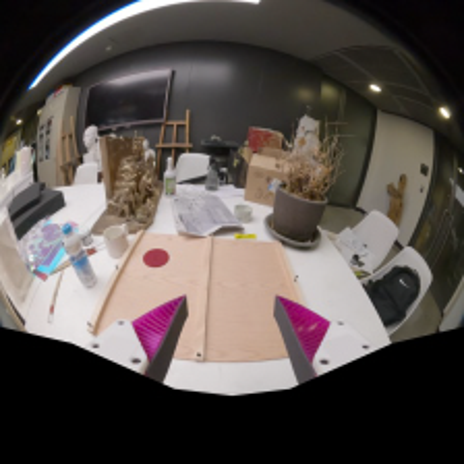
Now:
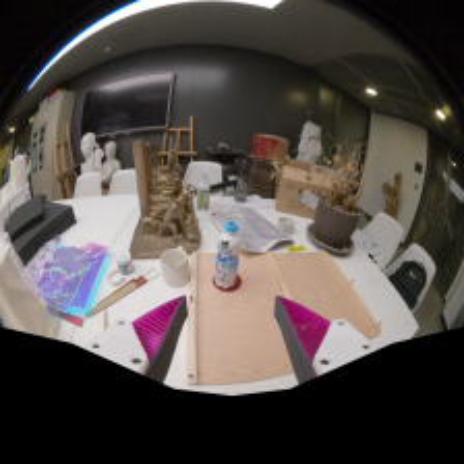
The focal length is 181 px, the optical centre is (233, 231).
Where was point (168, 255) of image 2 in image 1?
[110, 231]
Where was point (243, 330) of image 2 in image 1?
[147, 302]
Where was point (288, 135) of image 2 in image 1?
[284, 129]
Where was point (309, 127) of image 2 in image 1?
[306, 121]
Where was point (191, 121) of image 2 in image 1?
[187, 114]
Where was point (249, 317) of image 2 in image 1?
[158, 292]
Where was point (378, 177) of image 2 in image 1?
[382, 177]
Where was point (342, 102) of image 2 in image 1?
[347, 99]
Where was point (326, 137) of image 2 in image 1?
[328, 134]
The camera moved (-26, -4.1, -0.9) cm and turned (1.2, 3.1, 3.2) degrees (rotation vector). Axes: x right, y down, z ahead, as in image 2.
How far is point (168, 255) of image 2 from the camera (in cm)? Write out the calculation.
In image 1: (110, 231)
Lens distortion: too large to triangulate
Estimated depth ≈ 52.9 cm
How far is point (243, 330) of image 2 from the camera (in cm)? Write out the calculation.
In image 1: (147, 302)
Lens distortion: too large to triangulate
Estimated depth ≈ 40.3 cm
